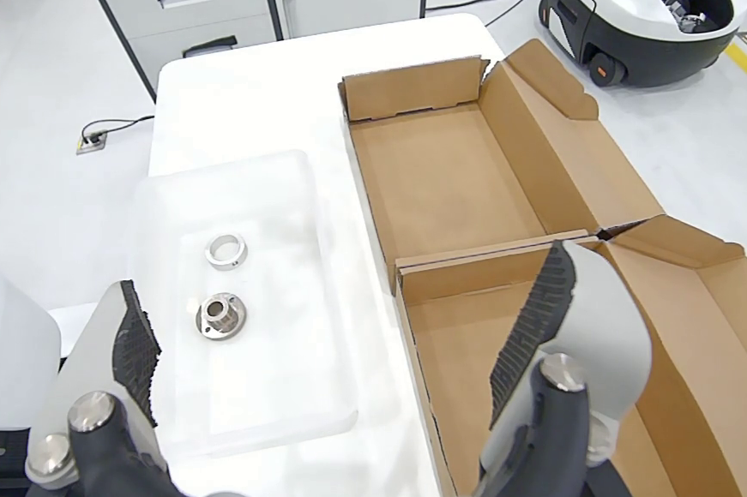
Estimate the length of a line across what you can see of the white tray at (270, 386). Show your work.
Physical size ≈ 31.3 cm
Edges: (210, 167), (263, 447)
Apparent size = √((263 - 210)² + (447 - 167)²) = 285 px
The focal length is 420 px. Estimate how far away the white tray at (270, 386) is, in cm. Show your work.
Depth = focal length · physical size / apparent size = 420 · 31.3 / 285 = 46.1 cm
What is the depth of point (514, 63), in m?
0.59
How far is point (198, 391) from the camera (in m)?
0.43
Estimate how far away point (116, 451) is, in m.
0.07
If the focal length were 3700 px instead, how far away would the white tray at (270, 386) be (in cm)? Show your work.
Depth = focal length · physical size / apparent size = 3700 · 31.3 / 285 = 406.4 cm
